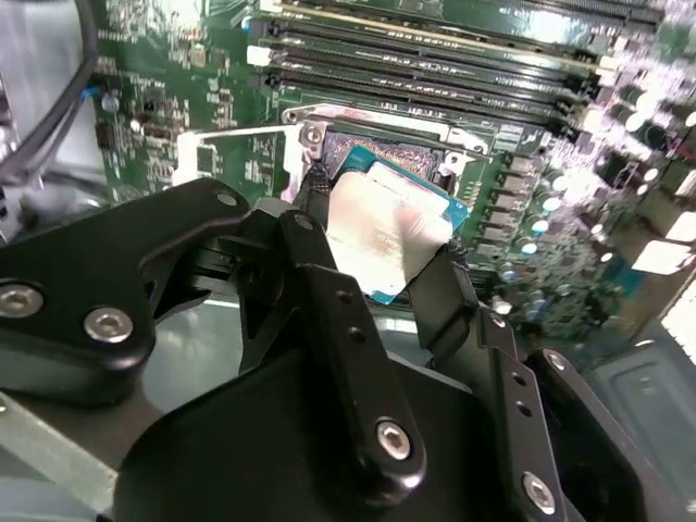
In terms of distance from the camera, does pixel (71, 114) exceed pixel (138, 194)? no
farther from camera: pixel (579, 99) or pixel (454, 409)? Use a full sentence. Between pixel (579, 99) and pixel (454, 409), the one lying at greater depth is pixel (579, 99).
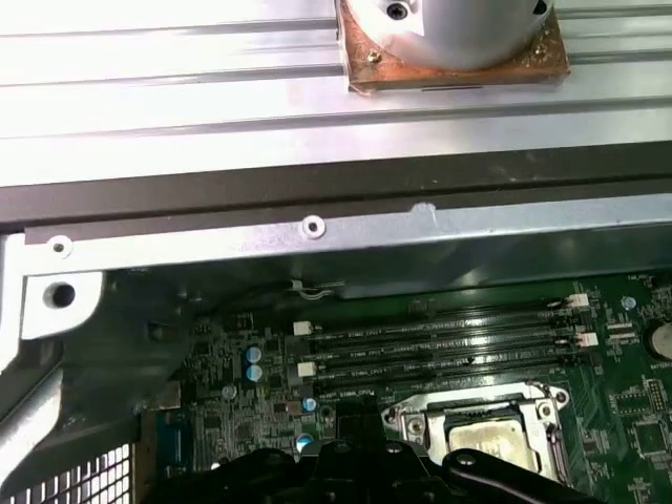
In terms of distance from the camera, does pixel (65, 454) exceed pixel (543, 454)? no
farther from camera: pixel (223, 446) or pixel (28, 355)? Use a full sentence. Between pixel (223, 446) and pixel (28, 355), the one lying at greater depth is pixel (223, 446).
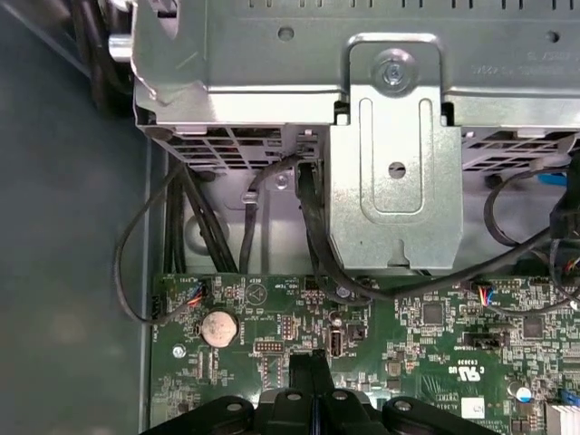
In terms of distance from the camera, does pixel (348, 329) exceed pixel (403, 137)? yes
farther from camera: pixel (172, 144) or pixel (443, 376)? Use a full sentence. Between pixel (172, 144) and pixel (443, 376), the one lying at greater depth is pixel (443, 376).
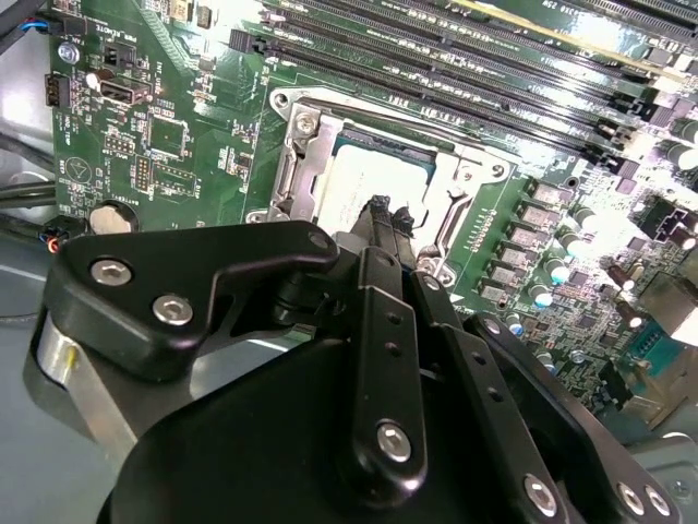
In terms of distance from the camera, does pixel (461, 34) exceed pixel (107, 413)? yes
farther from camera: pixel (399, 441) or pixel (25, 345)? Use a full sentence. Between pixel (399, 441) and pixel (25, 345), the one lying at greater depth is pixel (25, 345).
